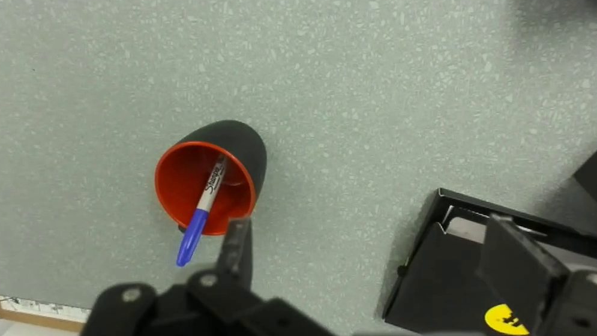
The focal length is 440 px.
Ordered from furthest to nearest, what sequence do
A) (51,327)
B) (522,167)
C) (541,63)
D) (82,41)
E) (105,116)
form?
(51,327), (105,116), (82,41), (522,167), (541,63)

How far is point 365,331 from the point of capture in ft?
1.641

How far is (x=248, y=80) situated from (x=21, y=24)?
0.235 meters

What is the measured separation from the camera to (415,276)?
1.396ft

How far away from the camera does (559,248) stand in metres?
0.376

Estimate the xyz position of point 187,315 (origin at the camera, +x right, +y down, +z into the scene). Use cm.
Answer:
(-2.8, 3.7, 10.9)

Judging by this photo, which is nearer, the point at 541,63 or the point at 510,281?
the point at 510,281

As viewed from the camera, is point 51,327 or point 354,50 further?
point 51,327

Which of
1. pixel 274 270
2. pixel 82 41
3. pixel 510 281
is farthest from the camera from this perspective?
pixel 274 270

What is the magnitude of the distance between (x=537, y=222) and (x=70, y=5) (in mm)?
475

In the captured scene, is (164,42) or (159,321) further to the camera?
(164,42)

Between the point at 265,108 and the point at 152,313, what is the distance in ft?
1.073

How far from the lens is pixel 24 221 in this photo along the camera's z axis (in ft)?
1.756

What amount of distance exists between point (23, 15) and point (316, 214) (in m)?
0.349

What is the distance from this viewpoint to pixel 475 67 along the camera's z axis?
1.216 ft

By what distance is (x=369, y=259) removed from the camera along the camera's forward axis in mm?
462

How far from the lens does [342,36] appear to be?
1.243ft

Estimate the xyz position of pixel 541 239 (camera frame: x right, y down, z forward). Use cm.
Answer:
(20.8, 6.1, 38.5)

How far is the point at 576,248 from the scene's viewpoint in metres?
0.378

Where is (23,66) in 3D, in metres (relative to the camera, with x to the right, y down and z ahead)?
(-0.283, -0.104, 0.446)

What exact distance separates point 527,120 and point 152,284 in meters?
0.446

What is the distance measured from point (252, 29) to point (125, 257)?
1.042 feet

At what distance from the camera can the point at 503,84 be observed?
0.372m
